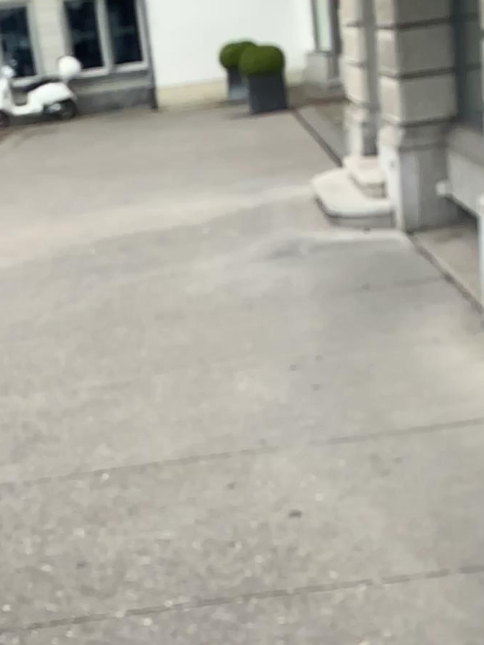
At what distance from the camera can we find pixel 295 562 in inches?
139

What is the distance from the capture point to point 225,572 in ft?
11.5

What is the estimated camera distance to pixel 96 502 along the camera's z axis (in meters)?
4.16

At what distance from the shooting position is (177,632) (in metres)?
3.19

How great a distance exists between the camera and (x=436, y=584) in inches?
129

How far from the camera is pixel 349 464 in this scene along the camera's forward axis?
4.22 meters
